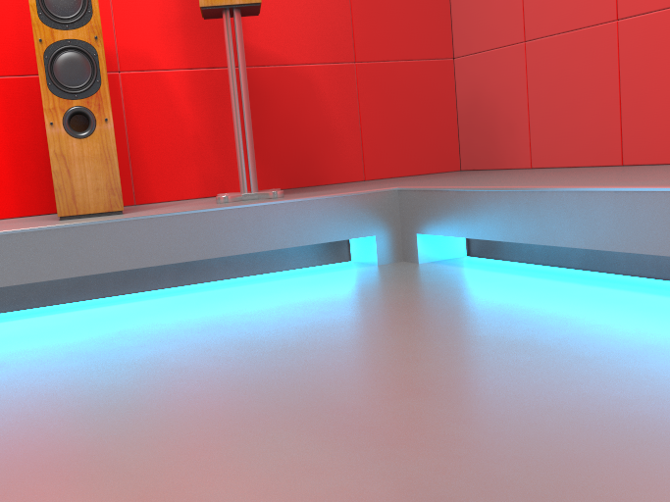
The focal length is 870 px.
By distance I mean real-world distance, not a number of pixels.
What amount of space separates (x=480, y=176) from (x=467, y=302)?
46.9 inches

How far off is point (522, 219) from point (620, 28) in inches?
41.9

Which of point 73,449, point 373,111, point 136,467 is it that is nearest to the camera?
point 136,467

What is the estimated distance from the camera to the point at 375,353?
1.67 metres

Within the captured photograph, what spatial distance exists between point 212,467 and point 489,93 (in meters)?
2.89

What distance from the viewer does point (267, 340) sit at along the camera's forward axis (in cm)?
188

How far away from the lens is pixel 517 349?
1611 millimetres

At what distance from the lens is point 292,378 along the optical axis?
154cm

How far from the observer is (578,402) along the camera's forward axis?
1.27 m

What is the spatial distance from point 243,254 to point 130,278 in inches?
15.2

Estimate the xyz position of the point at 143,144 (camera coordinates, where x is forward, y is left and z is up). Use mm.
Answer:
(3338, 731, 406)

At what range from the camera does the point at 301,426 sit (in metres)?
1.26

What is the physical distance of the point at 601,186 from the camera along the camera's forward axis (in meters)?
2.08

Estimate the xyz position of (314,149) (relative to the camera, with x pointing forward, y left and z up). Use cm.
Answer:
(366, 9, 42)

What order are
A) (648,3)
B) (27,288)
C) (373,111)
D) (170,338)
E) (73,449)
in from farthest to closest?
(373,111)
(648,3)
(27,288)
(170,338)
(73,449)

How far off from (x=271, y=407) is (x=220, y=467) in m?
0.26

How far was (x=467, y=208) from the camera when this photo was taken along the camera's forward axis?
2586mm

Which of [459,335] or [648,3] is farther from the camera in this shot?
[648,3]

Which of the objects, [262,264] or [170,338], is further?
[262,264]

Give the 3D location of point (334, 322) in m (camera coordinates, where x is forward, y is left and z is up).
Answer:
(2.02, 0.00, -0.17)

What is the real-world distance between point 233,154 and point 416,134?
0.86 metres

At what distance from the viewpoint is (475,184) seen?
2.71 meters

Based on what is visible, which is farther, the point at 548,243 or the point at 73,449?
the point at 548,243
